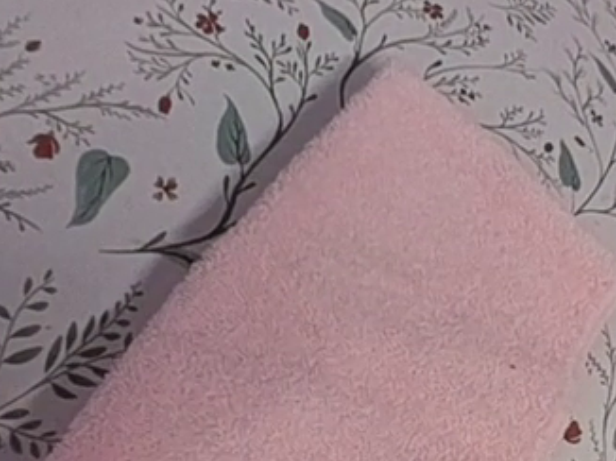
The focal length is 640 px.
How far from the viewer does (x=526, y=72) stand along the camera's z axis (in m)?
0.36

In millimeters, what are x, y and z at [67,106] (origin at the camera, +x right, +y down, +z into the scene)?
(-95, -48, 238)

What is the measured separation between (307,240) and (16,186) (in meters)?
0.11

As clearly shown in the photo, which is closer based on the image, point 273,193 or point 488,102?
point 273,193

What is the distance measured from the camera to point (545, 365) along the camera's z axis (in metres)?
0.26

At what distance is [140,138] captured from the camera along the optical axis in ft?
0.81

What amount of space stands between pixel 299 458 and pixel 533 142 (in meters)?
0.22

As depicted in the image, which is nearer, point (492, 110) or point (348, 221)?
point (348, 221)

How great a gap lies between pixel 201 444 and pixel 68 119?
0.13 meters

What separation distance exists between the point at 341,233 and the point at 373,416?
7.0cm

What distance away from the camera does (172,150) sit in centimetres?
24.9

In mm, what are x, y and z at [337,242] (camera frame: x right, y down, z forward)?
(11, 5, 242)

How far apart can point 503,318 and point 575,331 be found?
42 mm

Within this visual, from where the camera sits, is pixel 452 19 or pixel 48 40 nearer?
pixel 48 40

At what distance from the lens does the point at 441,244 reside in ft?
0.87

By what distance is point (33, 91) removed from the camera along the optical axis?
23.5 centimetres

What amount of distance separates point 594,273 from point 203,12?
0.23 m

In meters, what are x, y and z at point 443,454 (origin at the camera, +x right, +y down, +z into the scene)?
(0.049, 0.084, 0.227)

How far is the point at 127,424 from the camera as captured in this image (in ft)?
0.61

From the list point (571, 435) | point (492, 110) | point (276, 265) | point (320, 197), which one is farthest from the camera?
point (492, 110)

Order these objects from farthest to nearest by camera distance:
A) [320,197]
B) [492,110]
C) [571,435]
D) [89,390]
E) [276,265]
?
1. [492,110]
2. [571,435]
3. [320,197]
4. [276,265]
5. [89,390]

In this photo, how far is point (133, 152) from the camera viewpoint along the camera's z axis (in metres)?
0.24

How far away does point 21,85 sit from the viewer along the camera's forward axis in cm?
23.4
